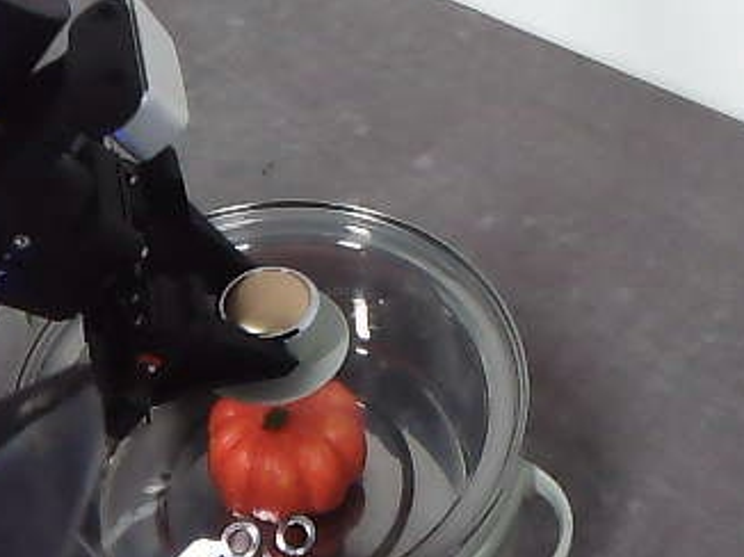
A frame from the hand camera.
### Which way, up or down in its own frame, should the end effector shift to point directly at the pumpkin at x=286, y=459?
Shift down.

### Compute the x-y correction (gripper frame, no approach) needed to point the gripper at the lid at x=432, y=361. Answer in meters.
You'd move 0.016 meters left and 0.213 meters down.

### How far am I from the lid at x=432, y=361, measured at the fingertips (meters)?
It's 0.425 meters.

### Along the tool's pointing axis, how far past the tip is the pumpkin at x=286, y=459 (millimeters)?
296 millimeters.

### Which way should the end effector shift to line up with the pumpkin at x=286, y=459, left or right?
From what I can see, left.

